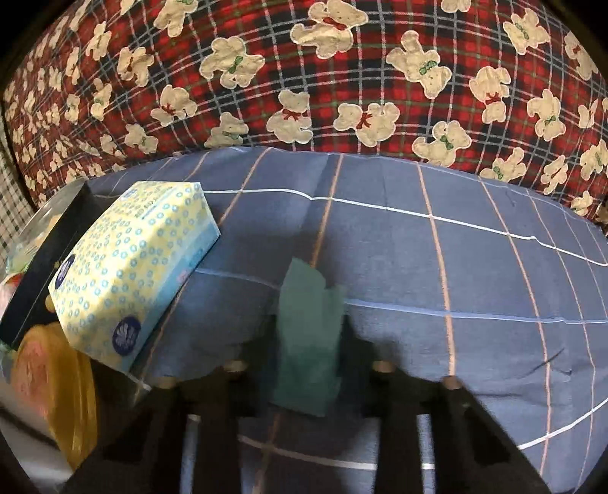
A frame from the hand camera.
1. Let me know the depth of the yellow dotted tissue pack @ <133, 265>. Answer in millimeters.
It's roughly 104 mm from the lens.
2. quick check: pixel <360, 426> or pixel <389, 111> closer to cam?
Pixel <360, 426>, it seems.
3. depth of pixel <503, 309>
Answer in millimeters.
120 mm or so.
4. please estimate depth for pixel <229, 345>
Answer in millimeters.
Close to 123 mm.
